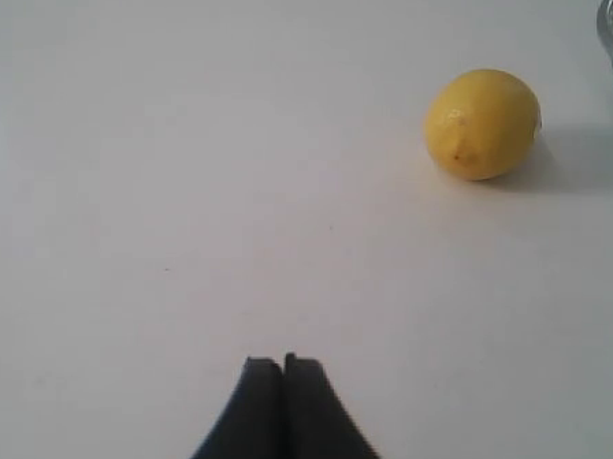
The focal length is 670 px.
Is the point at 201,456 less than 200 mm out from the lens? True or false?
True
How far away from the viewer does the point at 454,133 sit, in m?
0.349 m
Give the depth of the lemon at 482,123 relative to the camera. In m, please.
0.341 m
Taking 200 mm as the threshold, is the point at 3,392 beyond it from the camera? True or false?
True
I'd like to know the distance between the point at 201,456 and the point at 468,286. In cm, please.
24.7 cm
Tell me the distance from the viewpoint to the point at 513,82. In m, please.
0.353 m
